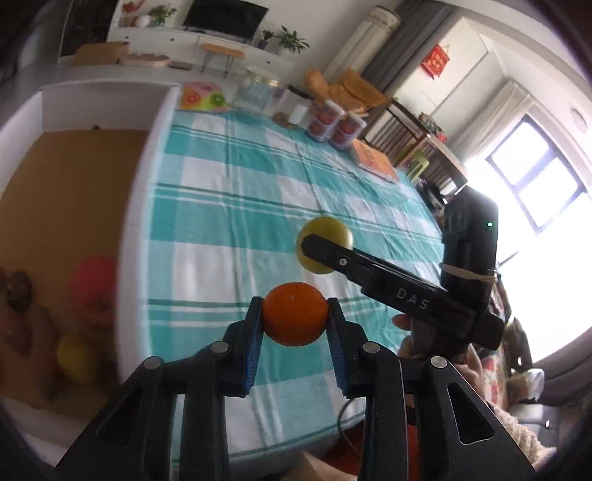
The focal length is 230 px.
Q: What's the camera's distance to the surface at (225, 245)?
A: 29.2 cm
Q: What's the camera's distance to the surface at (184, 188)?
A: 30.5 cm
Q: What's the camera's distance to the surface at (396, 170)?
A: 87.9 cm
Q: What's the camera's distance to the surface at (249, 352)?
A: 7.9 cm
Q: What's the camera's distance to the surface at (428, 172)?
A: 293.0 cm
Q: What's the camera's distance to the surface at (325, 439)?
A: 20.3 cm
